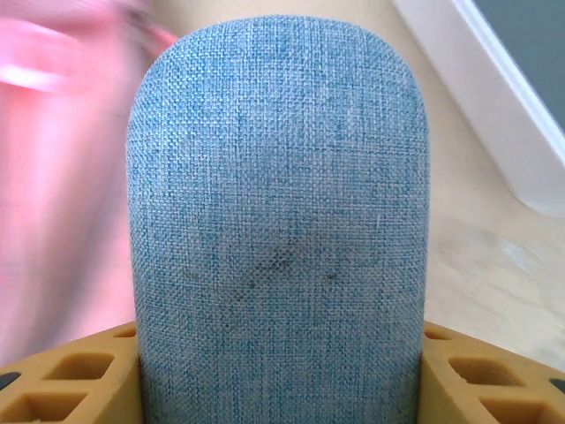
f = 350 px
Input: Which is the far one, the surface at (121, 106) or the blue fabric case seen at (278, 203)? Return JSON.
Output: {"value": "surface at (121, 106)"}
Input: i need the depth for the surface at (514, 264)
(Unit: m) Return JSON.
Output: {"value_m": 0.183}
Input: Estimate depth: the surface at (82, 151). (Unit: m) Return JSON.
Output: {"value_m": 0.171}
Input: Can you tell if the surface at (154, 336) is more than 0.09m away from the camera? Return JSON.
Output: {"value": false}
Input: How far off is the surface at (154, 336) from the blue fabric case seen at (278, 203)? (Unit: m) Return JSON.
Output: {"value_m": 0.033}
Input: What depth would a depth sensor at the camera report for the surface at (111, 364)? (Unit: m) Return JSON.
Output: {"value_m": 0.064}
